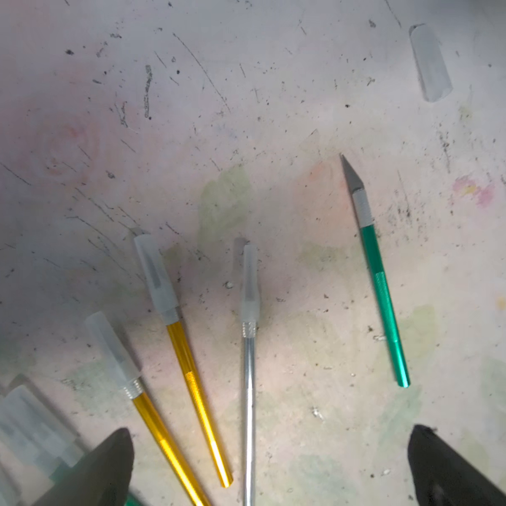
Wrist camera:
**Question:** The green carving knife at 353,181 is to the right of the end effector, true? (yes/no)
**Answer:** Yes.

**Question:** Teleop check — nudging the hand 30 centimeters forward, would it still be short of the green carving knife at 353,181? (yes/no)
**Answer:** No.

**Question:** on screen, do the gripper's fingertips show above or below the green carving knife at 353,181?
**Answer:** Below.

